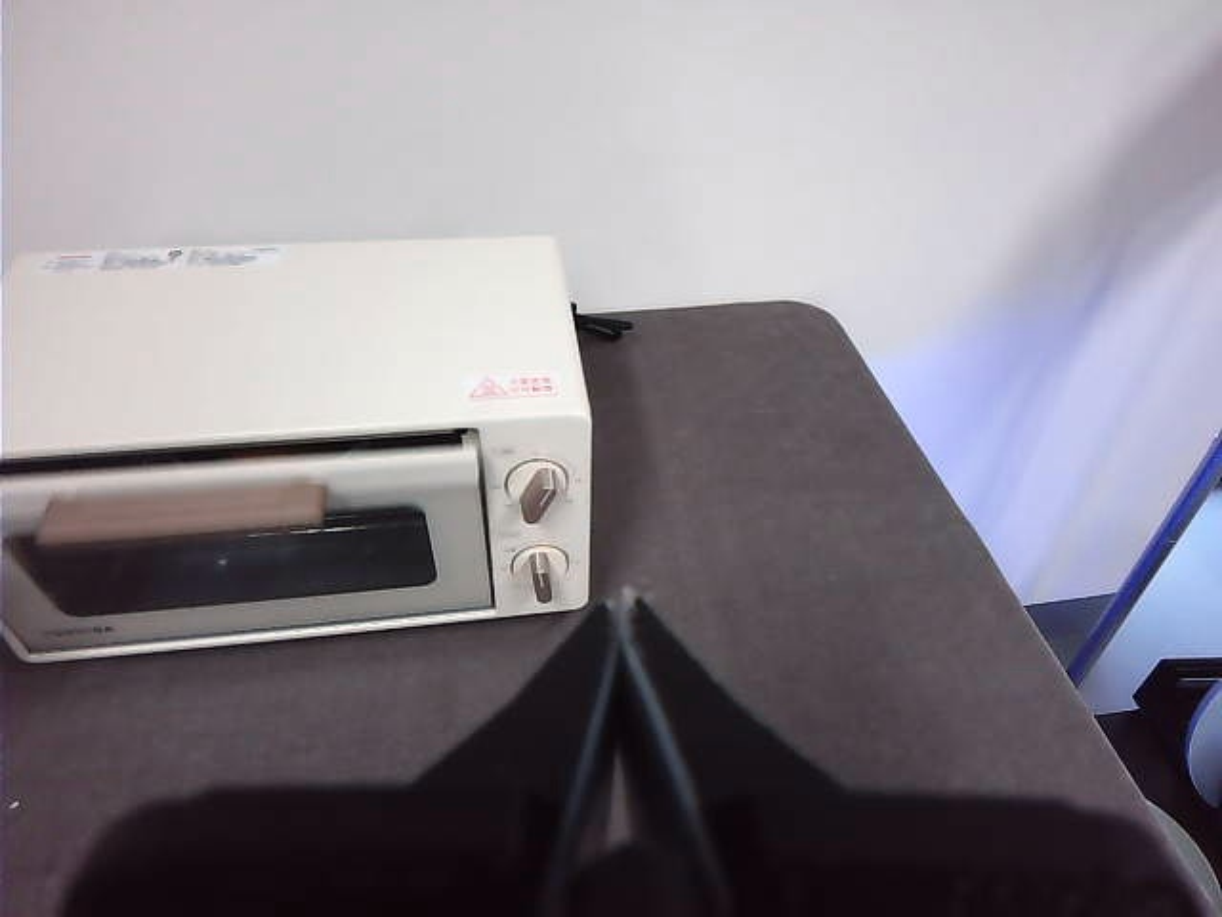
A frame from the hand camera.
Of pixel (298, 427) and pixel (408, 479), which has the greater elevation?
pixel (298, 427)

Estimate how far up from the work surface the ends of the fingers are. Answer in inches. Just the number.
15.9

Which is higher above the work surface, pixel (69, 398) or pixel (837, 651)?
pixel (69, 398)

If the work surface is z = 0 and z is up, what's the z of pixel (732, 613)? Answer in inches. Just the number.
0.0

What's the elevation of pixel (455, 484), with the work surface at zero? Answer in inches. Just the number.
6.2

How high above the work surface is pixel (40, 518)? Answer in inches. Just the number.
6.4

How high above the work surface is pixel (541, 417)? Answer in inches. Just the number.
8.0

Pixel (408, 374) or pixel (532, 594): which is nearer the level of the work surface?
pixel (532, 594)

